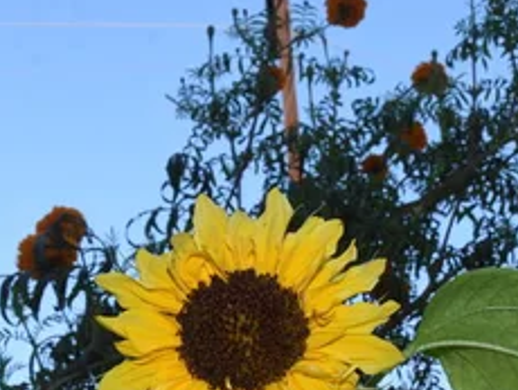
I'd like the distance from the camera to the sunflower at 244,334. Report lengths in millimetres. Answer in JSON.
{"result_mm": 893}
